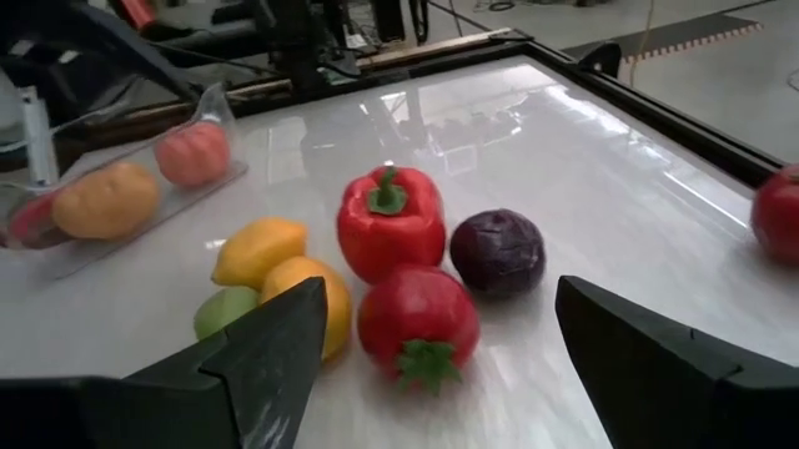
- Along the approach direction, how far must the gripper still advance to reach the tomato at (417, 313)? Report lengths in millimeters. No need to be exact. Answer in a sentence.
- To be level with the tomato at (417, 313), the gripper must still advance 82mm.
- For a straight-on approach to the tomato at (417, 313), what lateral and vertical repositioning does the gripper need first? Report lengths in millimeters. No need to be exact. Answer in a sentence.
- Getting the TCP in line with the tomato at (417, 313) takes 5mm left and 57mm down.
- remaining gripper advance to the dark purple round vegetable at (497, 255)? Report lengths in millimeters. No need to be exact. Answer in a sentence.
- The approach depth from the fingertips to the dark purple round vegetable at (497, 255) is about 136mm.
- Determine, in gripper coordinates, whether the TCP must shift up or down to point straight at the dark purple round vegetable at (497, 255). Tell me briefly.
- Shift down.
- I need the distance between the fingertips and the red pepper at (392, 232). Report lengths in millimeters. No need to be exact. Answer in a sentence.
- Measured at the fingertips, my distance to the red pepper at (392, 232) is 149mm.
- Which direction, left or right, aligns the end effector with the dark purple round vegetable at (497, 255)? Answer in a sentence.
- From the hand's current position, the dark purple round vegetable at (497, 255) is to the right.
